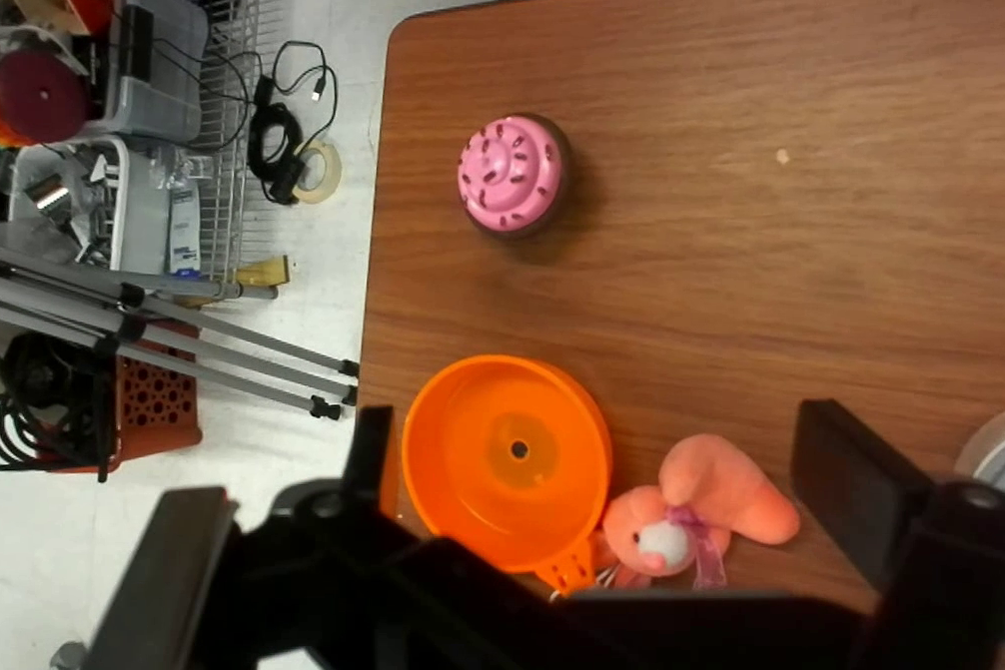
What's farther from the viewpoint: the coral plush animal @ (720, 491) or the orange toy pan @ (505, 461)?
orange toy pan
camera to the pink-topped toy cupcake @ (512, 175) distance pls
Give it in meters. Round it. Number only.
0.27
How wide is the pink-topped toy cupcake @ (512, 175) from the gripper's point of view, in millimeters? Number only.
42
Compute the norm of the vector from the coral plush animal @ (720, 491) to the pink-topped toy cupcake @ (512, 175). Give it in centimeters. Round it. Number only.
14
